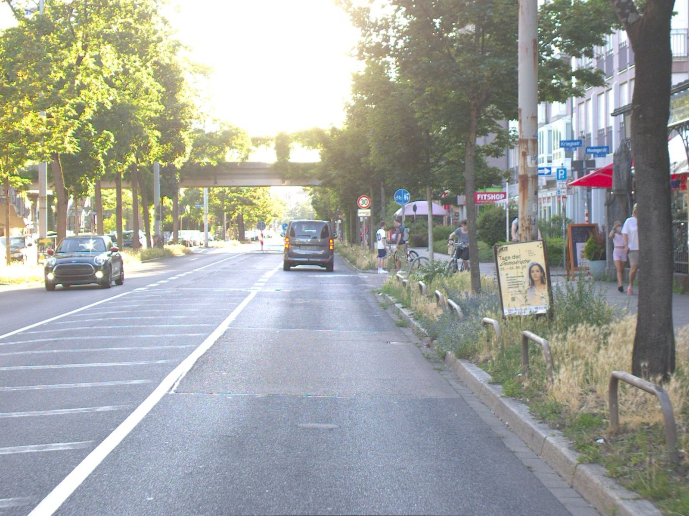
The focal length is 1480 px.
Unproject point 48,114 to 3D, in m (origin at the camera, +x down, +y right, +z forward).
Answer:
(-4.55, -9.43, 46.89)

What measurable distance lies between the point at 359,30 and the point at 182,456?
15.8 m

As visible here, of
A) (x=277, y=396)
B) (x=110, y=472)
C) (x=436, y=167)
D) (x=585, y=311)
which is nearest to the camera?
(x=110, y=472)

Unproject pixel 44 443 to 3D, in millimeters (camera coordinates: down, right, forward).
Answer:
(1312, -2132, 10478)

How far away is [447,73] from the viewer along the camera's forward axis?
24221 millimetres

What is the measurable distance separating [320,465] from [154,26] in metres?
44.9

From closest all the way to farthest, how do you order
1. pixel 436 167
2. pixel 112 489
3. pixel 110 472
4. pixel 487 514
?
pixel 487 514 < pixel 112 489 < pixel 110 472 < pixel 436 167

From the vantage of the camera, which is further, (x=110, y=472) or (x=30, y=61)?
(x=30, y=61)

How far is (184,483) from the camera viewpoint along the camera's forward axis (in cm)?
896

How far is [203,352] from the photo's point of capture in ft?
60.5

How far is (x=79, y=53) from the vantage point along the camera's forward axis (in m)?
51.4

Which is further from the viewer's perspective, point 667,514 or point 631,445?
point 631,445

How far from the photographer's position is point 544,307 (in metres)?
17.3

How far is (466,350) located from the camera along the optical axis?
1670 centimetres

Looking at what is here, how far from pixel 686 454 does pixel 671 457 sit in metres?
0.18

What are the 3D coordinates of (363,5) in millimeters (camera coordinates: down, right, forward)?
(-4241, 321, 24891)

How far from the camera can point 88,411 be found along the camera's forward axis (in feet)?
40.4

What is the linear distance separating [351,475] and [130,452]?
1676mm

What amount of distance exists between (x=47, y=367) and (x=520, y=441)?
659 cm

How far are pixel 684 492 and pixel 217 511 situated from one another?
251 cm

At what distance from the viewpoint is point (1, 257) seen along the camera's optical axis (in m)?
50.2

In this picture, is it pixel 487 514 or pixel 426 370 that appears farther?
pixel 426 370

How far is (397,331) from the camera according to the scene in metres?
23.3
